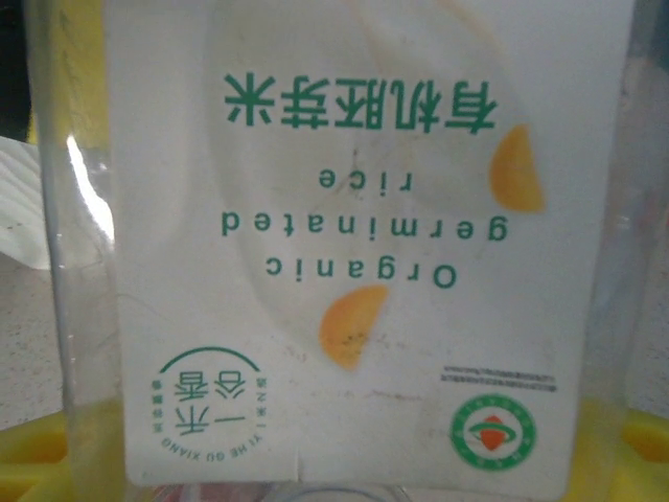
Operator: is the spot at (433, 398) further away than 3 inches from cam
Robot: no
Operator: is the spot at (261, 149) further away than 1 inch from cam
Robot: yes
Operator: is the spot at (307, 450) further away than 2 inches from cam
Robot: yes
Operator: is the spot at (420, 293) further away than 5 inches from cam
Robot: no
